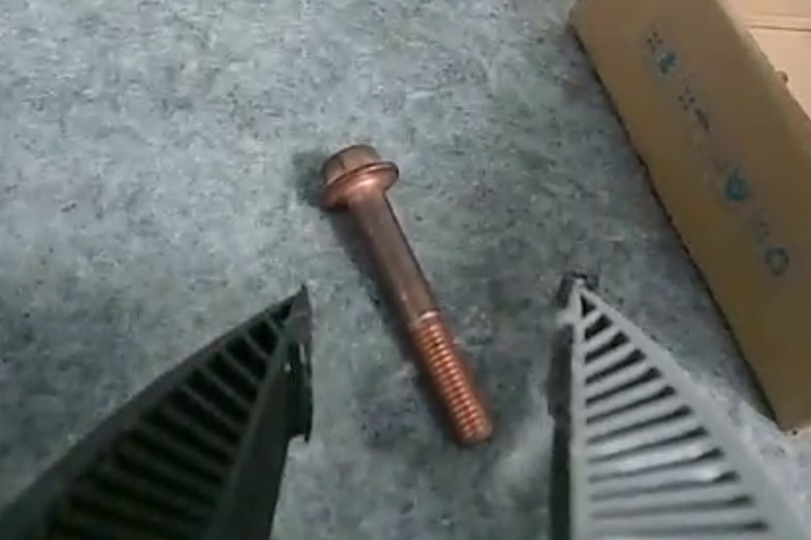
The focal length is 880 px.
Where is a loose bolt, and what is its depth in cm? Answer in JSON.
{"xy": [403, 287], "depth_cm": 21.7}
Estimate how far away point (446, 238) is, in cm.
24.2
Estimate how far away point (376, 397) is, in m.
0.20
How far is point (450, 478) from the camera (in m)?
0.20
